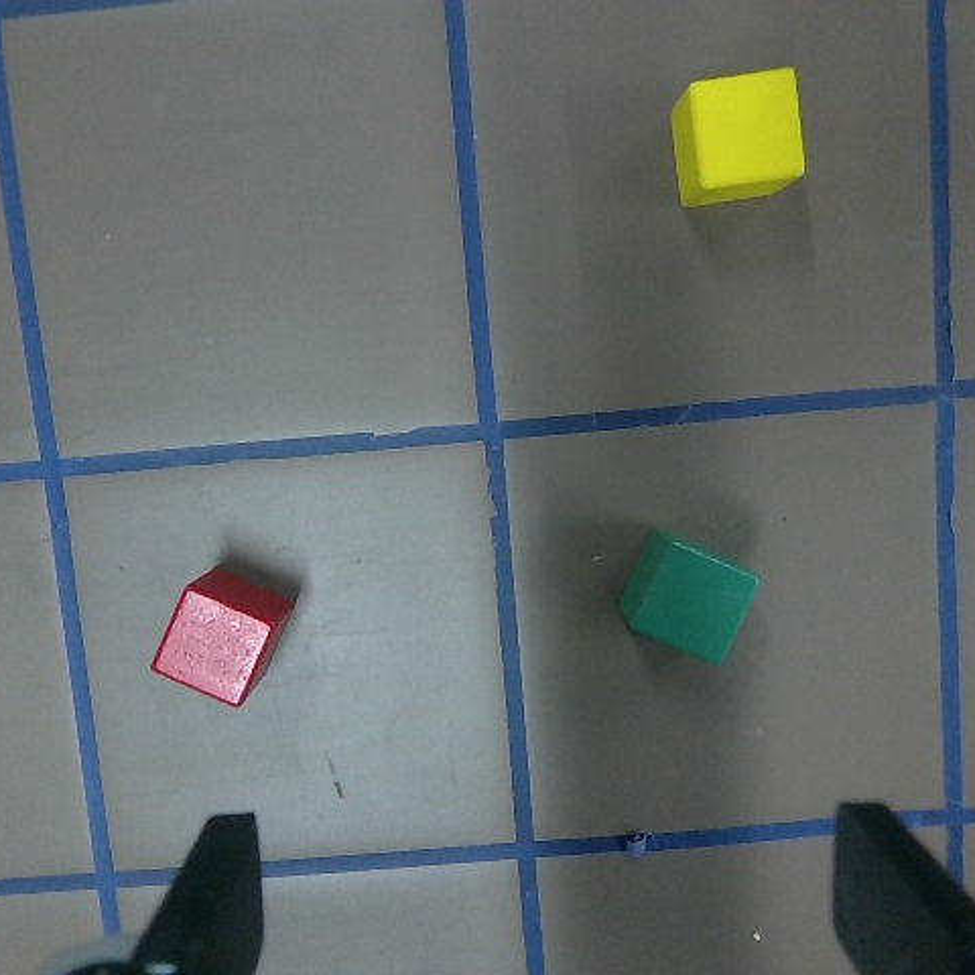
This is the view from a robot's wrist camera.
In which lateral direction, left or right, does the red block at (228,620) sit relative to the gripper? Left
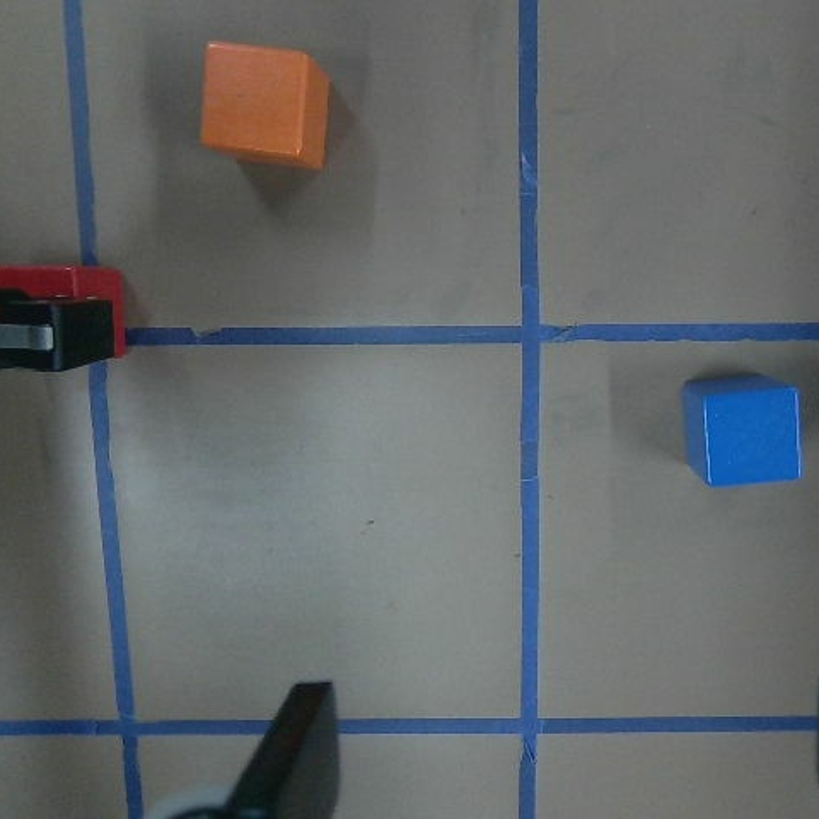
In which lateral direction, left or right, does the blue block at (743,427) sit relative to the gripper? Right
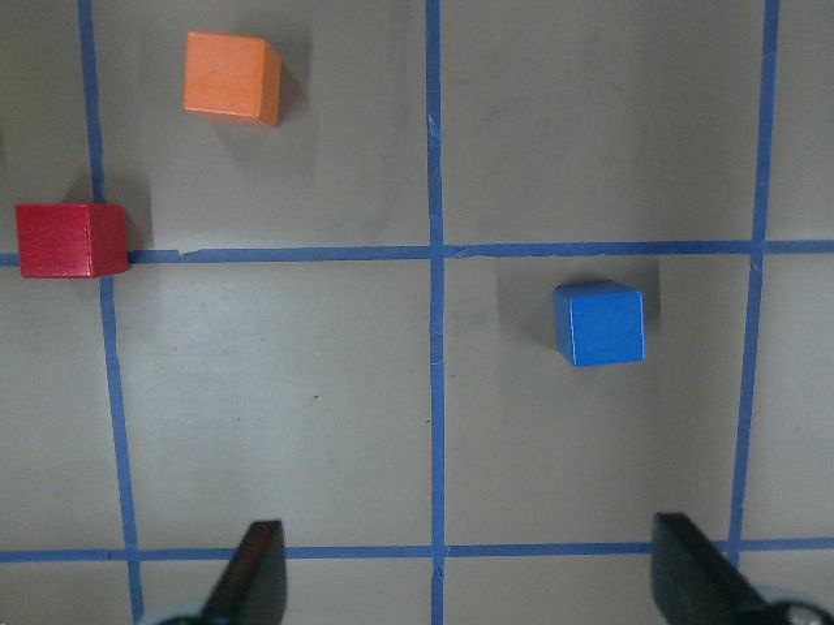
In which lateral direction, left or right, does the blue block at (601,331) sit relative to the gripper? Right
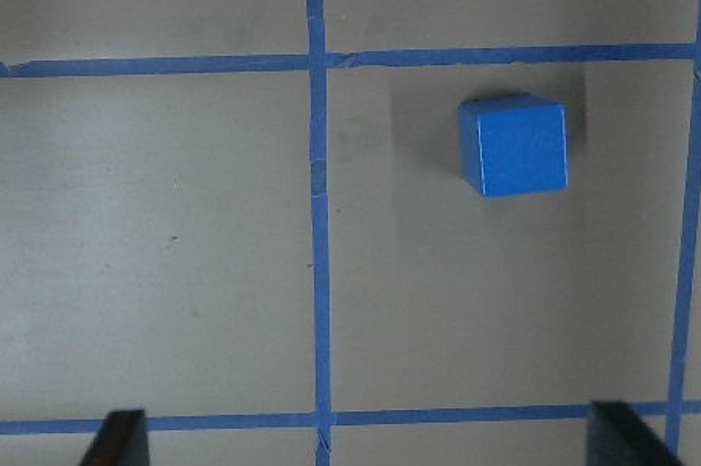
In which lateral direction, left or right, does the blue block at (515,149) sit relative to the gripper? Right
